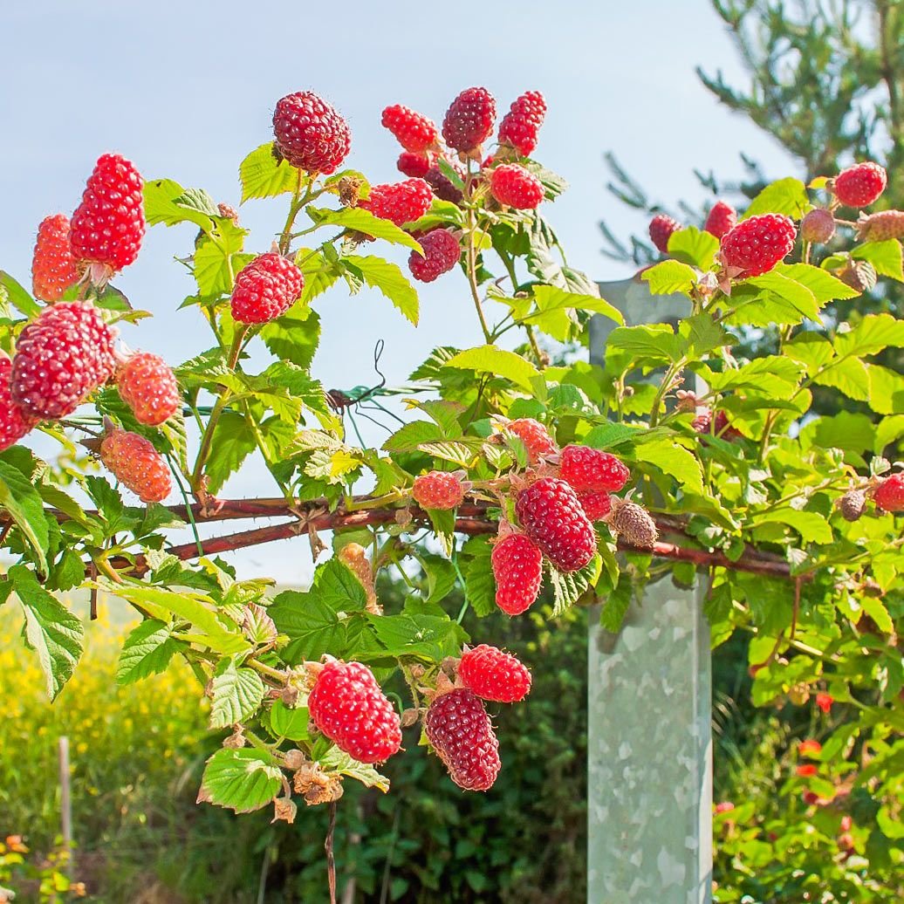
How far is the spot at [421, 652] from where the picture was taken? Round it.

Maybe 59 centimetres.

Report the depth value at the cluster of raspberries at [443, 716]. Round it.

About 58 centimetres from the camera.

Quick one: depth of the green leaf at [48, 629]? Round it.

The green leaf at [48, 629] sits about 57 centimetres away.

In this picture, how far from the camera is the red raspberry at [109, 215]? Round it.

52 centimetres or so.

